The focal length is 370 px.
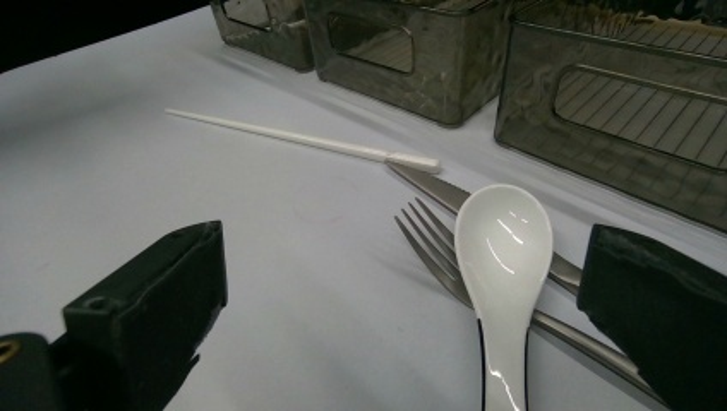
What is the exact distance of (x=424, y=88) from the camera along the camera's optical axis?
0.249 meters

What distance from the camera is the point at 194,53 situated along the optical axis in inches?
16.13

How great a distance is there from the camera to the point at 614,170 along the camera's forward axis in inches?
7.61

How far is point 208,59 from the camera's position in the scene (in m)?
0.395

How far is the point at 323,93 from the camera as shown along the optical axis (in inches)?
12.19

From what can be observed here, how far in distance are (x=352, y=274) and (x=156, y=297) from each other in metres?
0.122

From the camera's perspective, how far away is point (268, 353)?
15.9 centimetres

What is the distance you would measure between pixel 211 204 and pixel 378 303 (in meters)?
0.127

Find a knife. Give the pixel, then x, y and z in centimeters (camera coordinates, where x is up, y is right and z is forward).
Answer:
(429,187), at (1.1, 3.9, 21.4)

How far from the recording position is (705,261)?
163mm

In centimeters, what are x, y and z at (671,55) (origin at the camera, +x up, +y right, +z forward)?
(6.1, 12.6, 15.0)

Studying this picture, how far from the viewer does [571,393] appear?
133 millimetres

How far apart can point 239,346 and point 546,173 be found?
18.4 cm

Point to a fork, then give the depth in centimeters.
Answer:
[429,245], 18.6 centimeters

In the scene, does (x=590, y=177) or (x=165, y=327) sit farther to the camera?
(x=590, y=177)

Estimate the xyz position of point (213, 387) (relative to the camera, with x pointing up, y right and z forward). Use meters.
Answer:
(-0.075, -0.061, 0.153)

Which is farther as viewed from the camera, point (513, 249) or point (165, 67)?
point (165, 67)

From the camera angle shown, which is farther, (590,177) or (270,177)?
(270,177)

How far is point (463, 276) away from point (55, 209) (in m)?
0.267
